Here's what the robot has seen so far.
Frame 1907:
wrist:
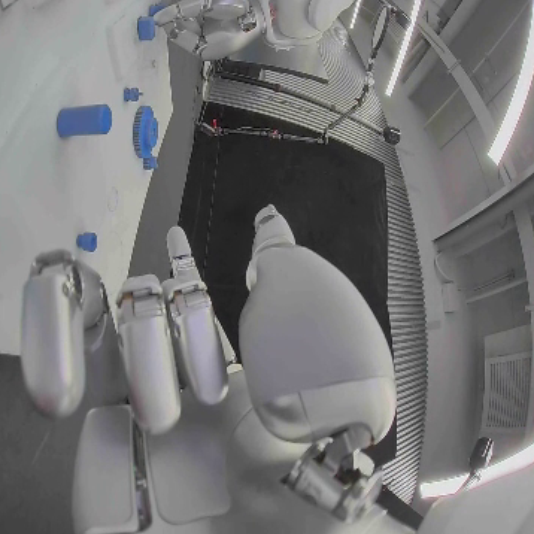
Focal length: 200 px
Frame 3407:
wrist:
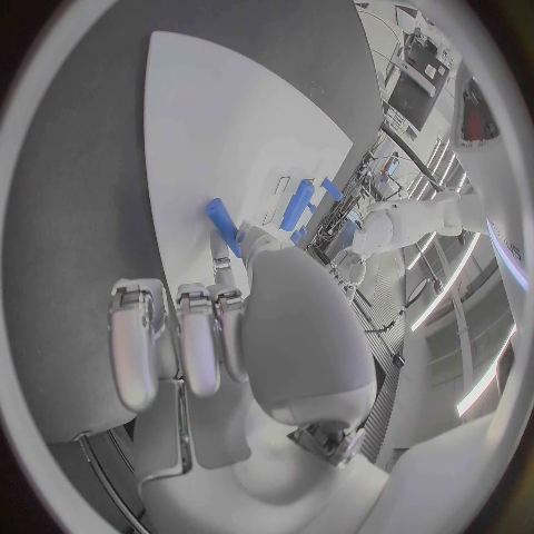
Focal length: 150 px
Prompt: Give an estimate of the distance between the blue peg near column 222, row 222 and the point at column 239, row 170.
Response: Around 37 mm

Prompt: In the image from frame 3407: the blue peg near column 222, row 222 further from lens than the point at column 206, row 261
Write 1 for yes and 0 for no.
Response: 0

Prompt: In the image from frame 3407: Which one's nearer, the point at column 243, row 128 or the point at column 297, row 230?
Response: The point at column 243, row 128

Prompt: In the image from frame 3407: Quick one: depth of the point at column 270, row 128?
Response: Around 103 mm

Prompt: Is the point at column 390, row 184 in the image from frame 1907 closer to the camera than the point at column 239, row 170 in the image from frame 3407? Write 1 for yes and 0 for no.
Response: 0

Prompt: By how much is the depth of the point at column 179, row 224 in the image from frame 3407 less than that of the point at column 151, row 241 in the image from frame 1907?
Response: 267 mm

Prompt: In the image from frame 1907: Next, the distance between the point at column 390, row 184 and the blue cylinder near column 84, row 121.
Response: Around 2026 mm

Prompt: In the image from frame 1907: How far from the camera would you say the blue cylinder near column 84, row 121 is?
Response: Around 78 mm

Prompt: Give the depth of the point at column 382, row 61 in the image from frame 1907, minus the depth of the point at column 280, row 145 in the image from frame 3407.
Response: 2123 mm

